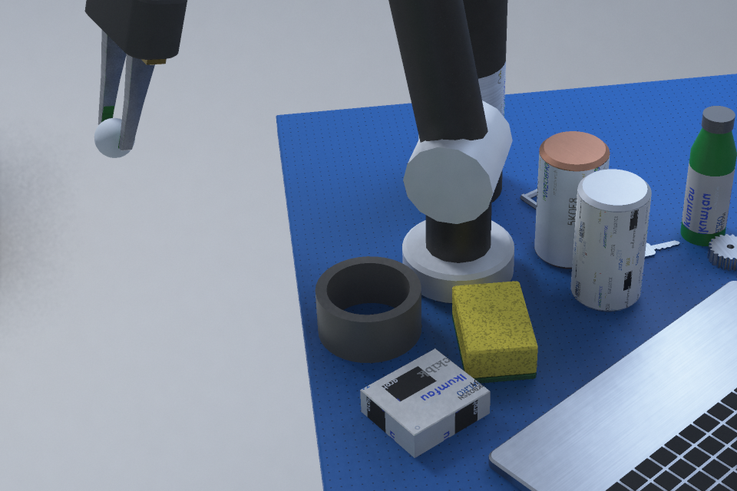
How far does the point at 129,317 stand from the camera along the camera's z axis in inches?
104.90

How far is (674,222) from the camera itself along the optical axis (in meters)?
1.411

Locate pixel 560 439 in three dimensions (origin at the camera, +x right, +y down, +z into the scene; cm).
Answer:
(16.0, 16.1, 115.1)

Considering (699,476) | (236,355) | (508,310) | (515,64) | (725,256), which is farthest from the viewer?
(515,64)

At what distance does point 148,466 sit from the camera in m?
2.342

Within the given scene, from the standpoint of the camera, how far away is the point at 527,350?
120.8 centimetres

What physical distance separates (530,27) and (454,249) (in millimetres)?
2348

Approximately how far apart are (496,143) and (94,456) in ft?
4.367

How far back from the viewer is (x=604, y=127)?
1.561 metres

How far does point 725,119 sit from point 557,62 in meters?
2.132

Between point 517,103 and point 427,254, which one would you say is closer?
point 427,254

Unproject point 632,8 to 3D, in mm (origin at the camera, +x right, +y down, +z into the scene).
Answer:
(688, -618, 3620)

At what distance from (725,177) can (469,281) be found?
0.885 feet

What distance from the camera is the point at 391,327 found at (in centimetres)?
123.4

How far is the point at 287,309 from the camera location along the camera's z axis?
8.752 feet

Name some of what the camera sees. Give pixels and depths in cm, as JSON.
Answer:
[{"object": "can", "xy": [609, 239], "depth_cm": 124.6}, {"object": "box", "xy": [424, 402], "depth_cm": 117.0}]

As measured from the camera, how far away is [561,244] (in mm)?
1335
